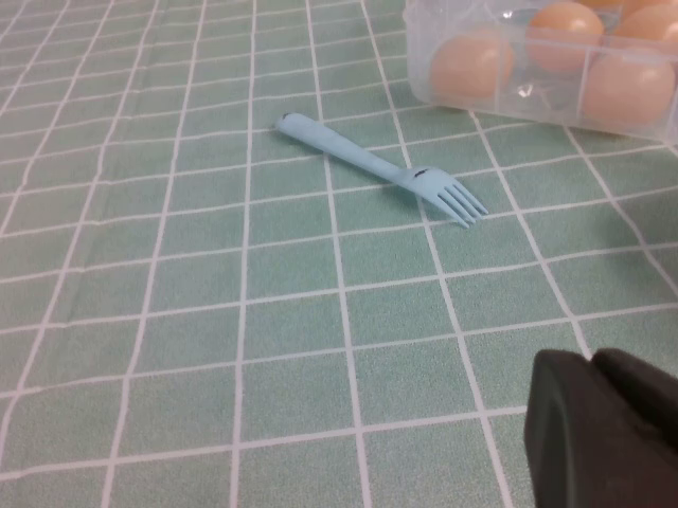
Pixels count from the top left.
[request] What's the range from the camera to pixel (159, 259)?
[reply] approx. 33.6 cm
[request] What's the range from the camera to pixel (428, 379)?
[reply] approx. 25.9 cm
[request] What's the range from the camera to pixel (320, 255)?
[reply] approx. 32.3 cm
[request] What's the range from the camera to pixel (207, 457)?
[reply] approx. 24.6 cm
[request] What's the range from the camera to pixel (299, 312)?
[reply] approx. 29.5 cm
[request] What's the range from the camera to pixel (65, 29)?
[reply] approx. 59.8 cm
